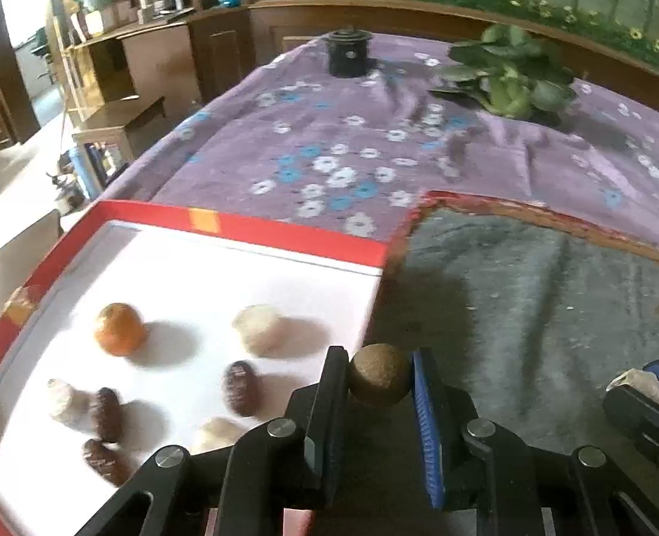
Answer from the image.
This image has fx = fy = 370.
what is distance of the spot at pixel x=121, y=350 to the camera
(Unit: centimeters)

About 18.8 centimeters

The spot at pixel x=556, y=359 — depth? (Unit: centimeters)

About 18.6 centimeters

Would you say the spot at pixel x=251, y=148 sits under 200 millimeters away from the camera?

No

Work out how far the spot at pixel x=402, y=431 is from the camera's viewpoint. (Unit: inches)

About 6.6 inches

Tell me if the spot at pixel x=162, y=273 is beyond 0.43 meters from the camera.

No

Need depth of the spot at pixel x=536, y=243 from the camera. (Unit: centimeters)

About 24.3 centimeters

